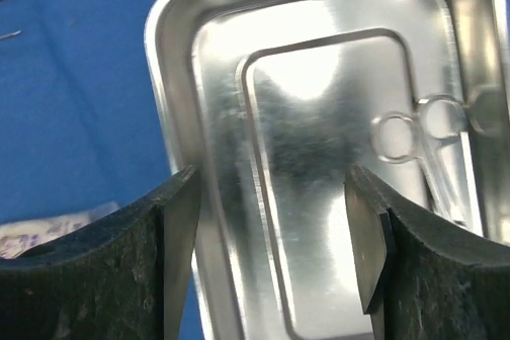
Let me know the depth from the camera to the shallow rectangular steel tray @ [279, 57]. 22.1 cm.
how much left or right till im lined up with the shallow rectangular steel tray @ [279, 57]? Right by 0.2 cm.
